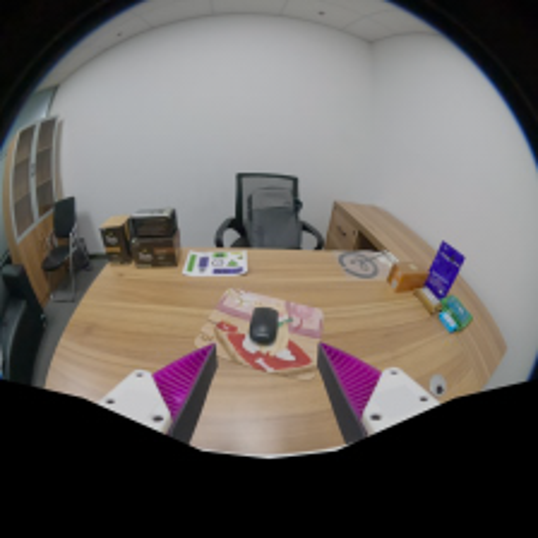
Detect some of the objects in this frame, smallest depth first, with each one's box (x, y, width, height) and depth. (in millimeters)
- colorful mouse pad: [195, 288, 129, 91]; 404 mm
- black computer mouse: [250, 307, 29, 39]; 440 mm
- brown cardboard box: [101, 216, 31, 48]; 517 mm
- purple package: [425, 243, 41, 55]; 543 mm
- brown cardboard box: [132, 231, 48, 38]; 559 mm
- brown cardboard box: [387, 262, 43, 29]; 574 mm
- white printed paper: [183, 250, 64, 26]; 648 mm
- black mesh office chair: [214, 173, 110, 77]; 1257 mm
- black chair: [214, 173, 110, 77]; 1295 mm
- wooden cabinet: [324, 202, 53, 48]; 1331 mm

